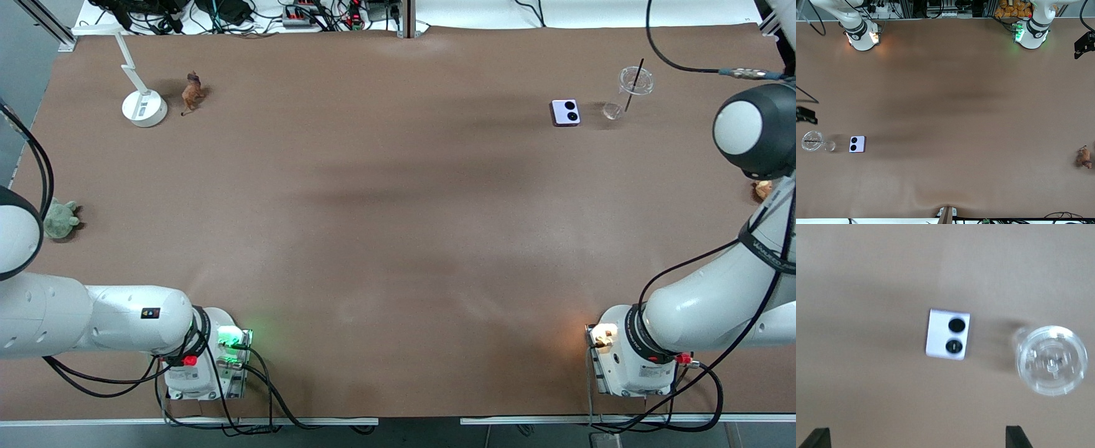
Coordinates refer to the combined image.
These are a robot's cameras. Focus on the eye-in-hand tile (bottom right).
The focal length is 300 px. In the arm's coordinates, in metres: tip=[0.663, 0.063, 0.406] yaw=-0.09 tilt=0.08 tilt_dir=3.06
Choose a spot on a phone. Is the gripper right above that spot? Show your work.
Phone: at (947, 335)
Going straight down, the gripper lands at: (947, 329)
Error right in the picture ≈ 0.000 m
Error up in the picture ≈ -0.011 m
Picture right, in the arm's axes = (cos(yaw), sin(yaw)) = (cos(-0.09), sin(-0.09)) = (0.996, -0.090)
Picture up, in the arm's axes = (-sin(yaw), cos(yaw)) = (0.090, 0.996)
Move = error right · picture right + error up · picture up = 0.000 · (0.996, -0.090) + (-0.011) · (0.090, 0.996) = (-0.001, -0.011) m
Goal = tip + move = (0.663, 0.063) + (-0.001, -0.011) = (0.662, 0.052) m
Distance to move = √((-0.001)² + (-0.011)²) = 0.011 m
Lined up (within 0.02 m)? 0.011 < 0.02, so yes
